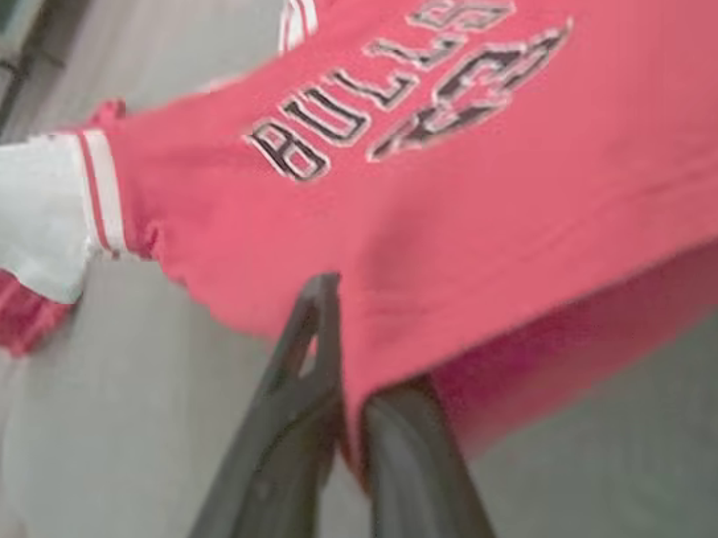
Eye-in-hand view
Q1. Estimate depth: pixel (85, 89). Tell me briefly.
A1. Looking through the camera, pixel (85, 89) is about 196.1 centimetres away.

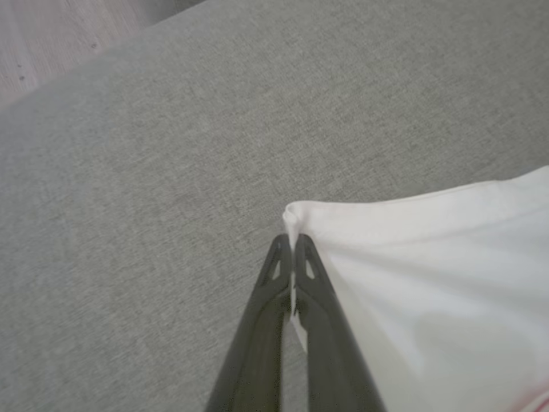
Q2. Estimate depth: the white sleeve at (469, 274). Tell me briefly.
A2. Looking through the camera, the white sleeve at (469, 274) is about 10.6 centimetres away.

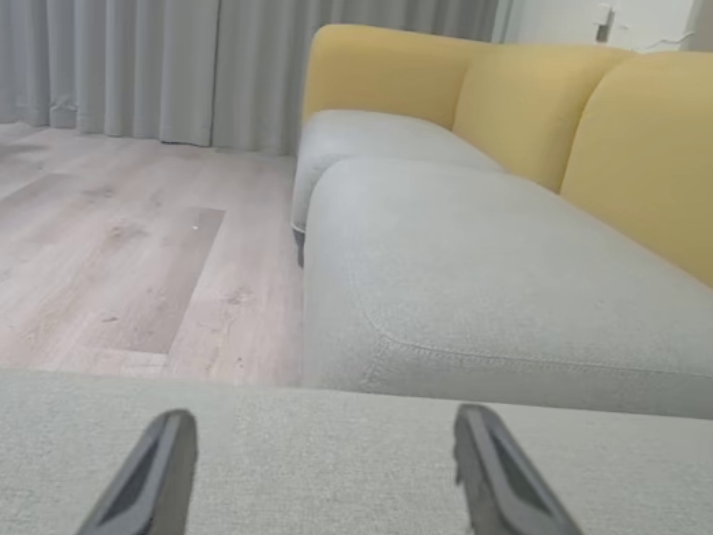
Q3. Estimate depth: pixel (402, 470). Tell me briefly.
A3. Looking through the camera, pixel (402, 470) is about 37.0 centimetres away.

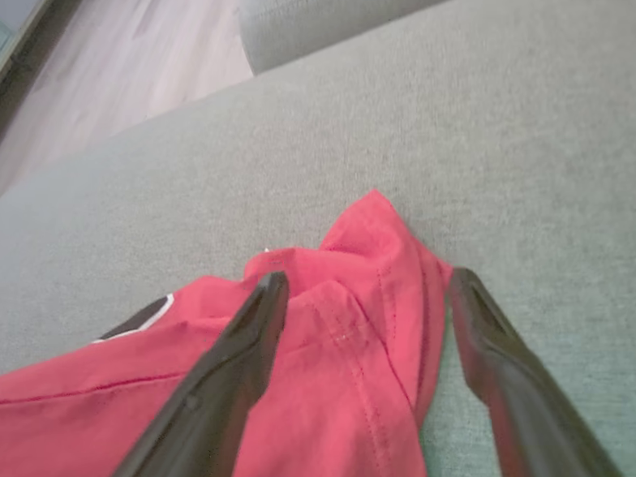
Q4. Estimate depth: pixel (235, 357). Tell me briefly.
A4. Looking through the camera, pixel (235, 357) is about 8.4 centimetres away.

